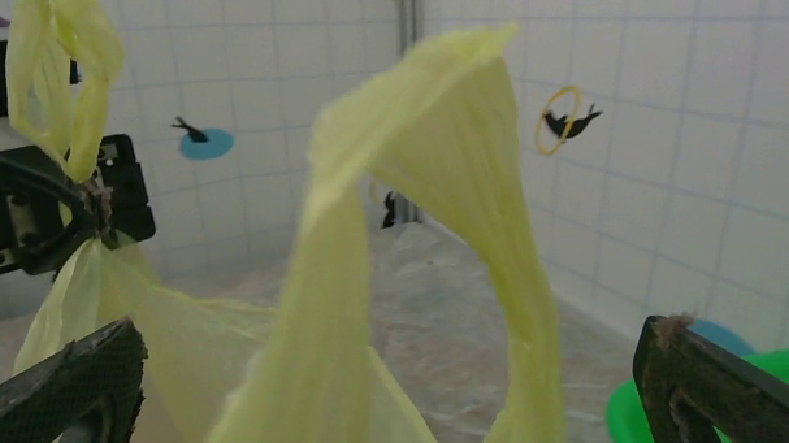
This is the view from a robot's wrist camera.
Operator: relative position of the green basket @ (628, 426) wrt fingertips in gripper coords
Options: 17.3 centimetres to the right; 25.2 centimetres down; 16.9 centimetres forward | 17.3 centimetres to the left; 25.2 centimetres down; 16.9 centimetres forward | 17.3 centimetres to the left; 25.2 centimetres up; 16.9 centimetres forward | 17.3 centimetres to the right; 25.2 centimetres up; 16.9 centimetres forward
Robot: 17.3 centimetres to the right; 25.2 centimetres down; 16.9 centimetres forward
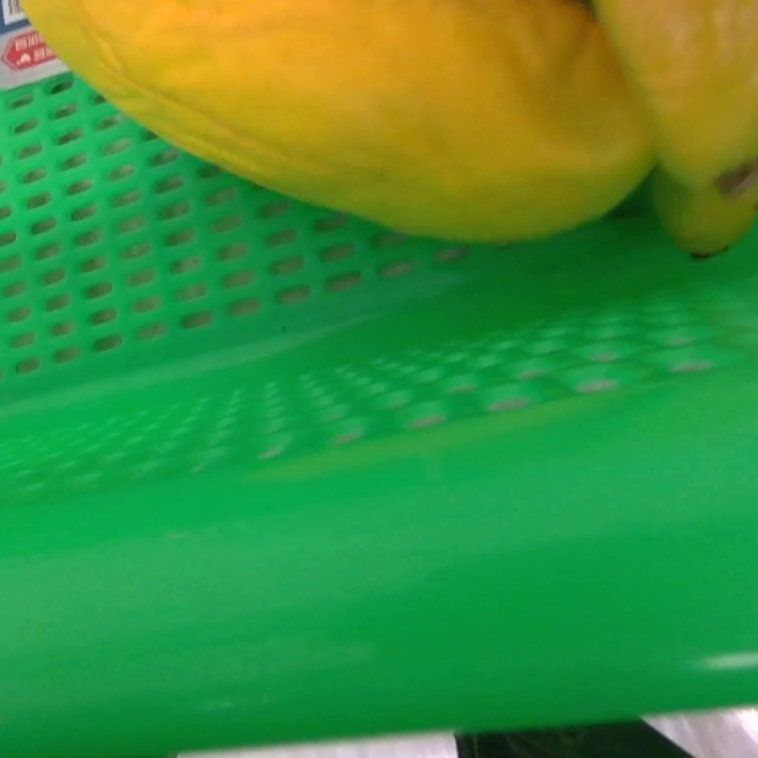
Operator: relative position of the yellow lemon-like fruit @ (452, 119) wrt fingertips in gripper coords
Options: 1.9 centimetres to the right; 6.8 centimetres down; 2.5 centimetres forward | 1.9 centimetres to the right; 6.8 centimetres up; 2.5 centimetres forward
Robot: 1.9 centimetres to the right; 6.8 centimetres up; 2.5 centimetres forward
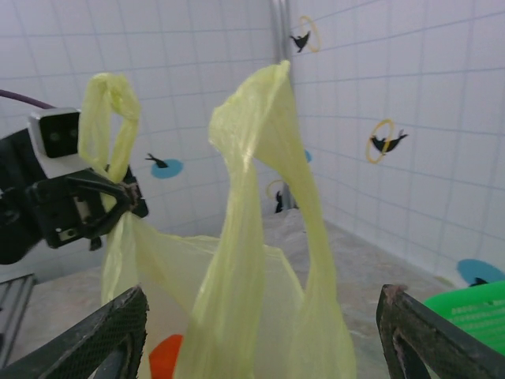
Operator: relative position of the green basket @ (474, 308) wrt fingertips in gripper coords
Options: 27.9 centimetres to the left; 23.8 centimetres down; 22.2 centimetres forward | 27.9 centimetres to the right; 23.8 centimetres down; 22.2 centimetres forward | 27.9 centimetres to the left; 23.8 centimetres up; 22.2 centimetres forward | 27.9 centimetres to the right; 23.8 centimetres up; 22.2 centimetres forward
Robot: 27.9 centimetres to the right; 23.8 centimetres down; 22.2 centimetres forward
